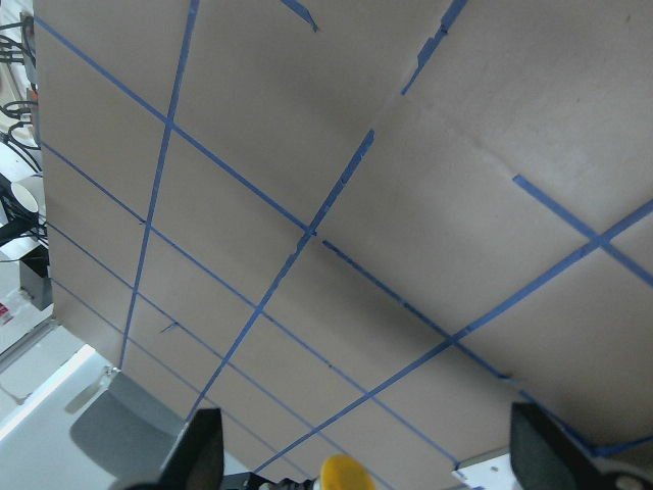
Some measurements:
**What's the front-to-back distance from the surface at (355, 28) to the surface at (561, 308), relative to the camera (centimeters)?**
7.8

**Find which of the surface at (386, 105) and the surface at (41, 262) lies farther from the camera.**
surface at (41, 262)

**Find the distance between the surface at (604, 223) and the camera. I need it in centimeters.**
43.9

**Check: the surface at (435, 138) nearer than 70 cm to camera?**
yes

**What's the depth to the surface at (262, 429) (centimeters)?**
112.4

